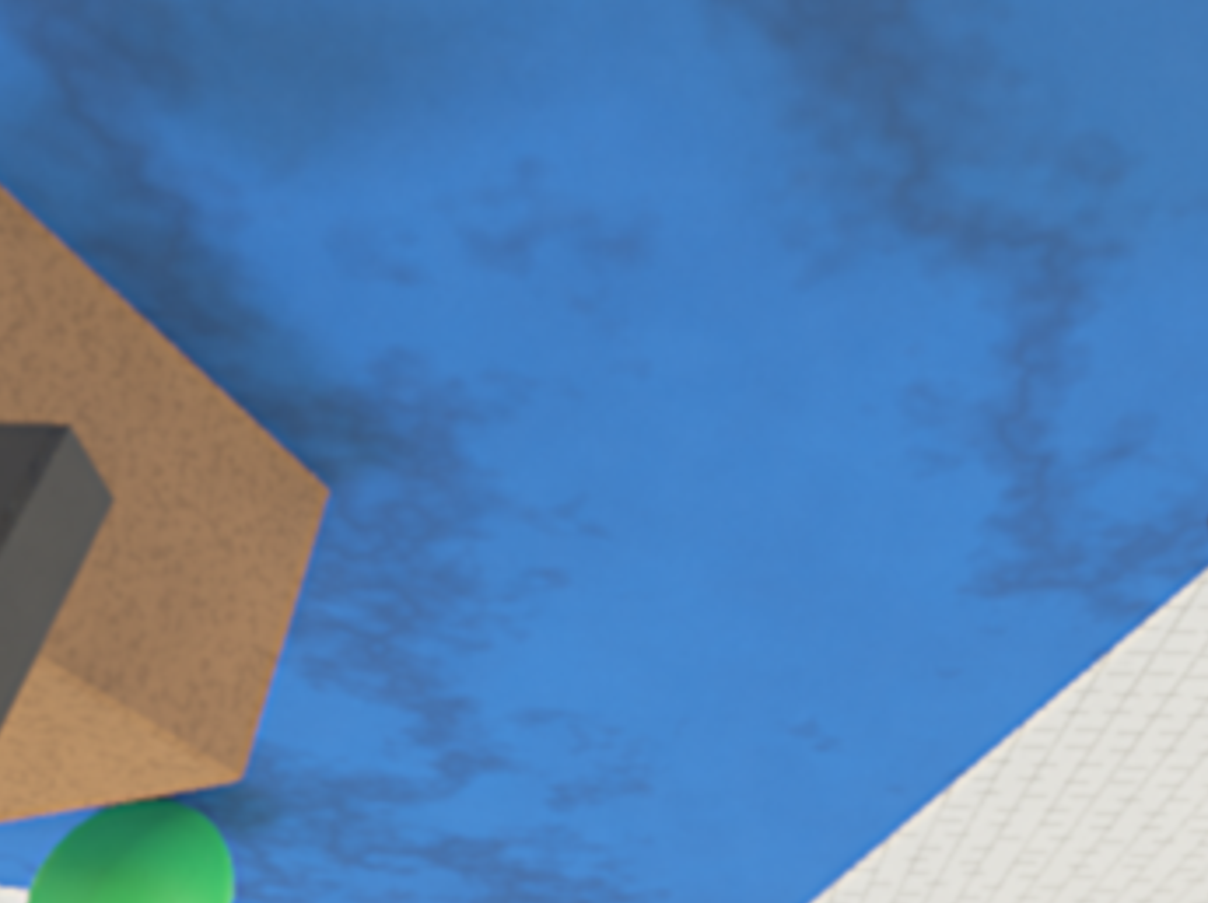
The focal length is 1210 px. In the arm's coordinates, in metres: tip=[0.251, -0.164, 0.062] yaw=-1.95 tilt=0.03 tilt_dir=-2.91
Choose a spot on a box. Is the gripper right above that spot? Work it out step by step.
Box: pixel (43, 337)
Where the gripper would land: (679, 199)
Offset right in the picture ~ -0.074 m
Offset up in the picture ~ -0.010 m
Picture right, in the arm's axes = (cos(yaw), sin(yaw)) = (cos(-1.95), sin(-1.95)) = (-0.370, -0.929)
Picture up, in the arm's axes = (-sin(yaw), cos(yaw)) = (0.929, -0.370)
Move = offset right * picture right + offset up * picture up = -0.074 * (-0.370, -0.929) + (-0.010) * (0.929, -0.370) = (0.018, 0.072) m
New position = tip + move = (0.251, -0.164) + (0.018, 0.072) = (0.269, -0.092) m
Length of the move = sqrt(0.018**2 + 0.072**2) = 0.074 m
Lined up (within 0.02 m)? 0.074 >= 0.02, so no
